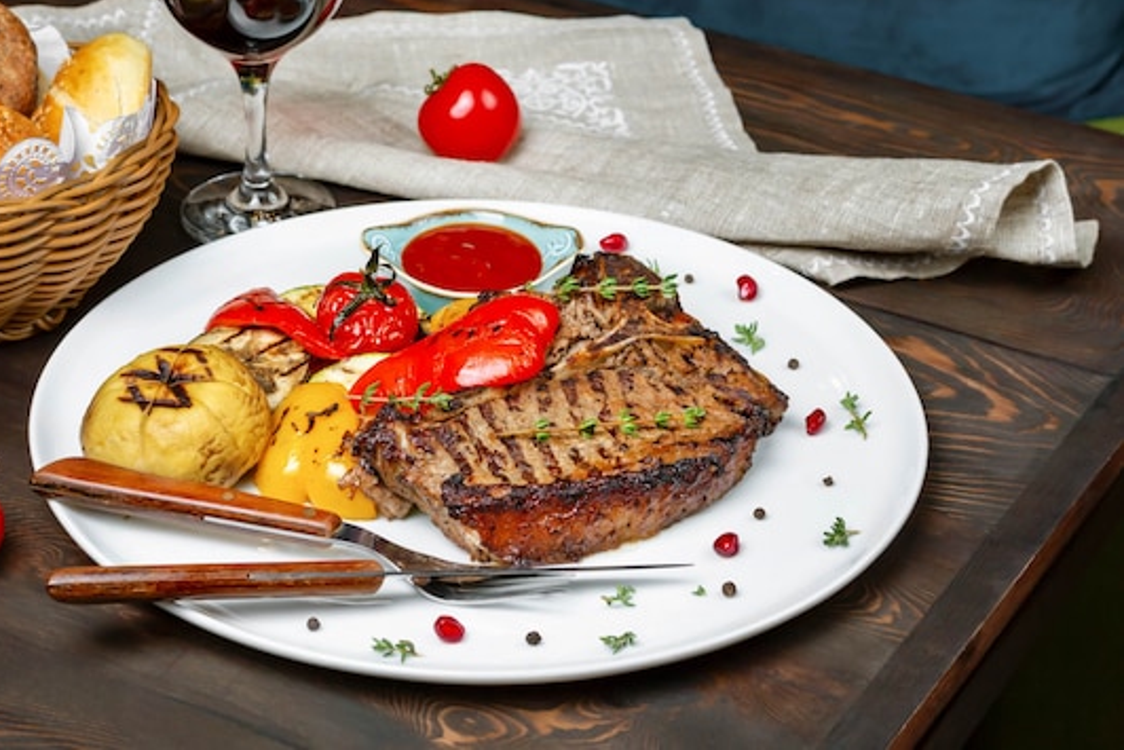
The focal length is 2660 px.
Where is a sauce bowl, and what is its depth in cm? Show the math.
Pixel: (472, 254)
Edges: (368, 250), (579, 250)
Size in the image = 579 - 368 = 211 px
Physical size ≈ 8.2 cm
Depth = focal length * physical size / size in the image = 2660 * 8.2 / 211 = 103.4 cm
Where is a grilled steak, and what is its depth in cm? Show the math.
Pixel: (582, 432)
Edges: (383, 508), (751, 368)
Size in the image = sqrt((751 - 383)^2 + (508 - 368)^2) = 394 px
Physical size ≈ 13.2 cm
Depth = focal length * physical size / size in the image = 2660 * 13.2 / 394 = 89.1 cm
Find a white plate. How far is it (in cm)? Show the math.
Pixel: (569, 613)
Edges: (30, 442), (918, 486)
Size in the image = sqrt((918 - 30)^2 + (486 - 442)^2) = 889 px
Physical size ≈ 30.3 cm
Depth = focal length * physical size / size in the image = 2660 * 30.3 / 889 = 90.7 cm
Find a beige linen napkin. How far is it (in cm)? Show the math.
Pixel: (603, 138)
Edges: (20, 11), (1093, 239)
Size in the image = sqrt((1093 - 20)^2 + (239 - 11)^2) = 1097 px
Physical size ≈ 47.2 cm
Depth = focal length * physical size / size in the image = 2660 * 47.2 / 1097 = 114.5 cm
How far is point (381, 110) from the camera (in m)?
1.210
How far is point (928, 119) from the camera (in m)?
1.184
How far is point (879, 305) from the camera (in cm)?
104.3
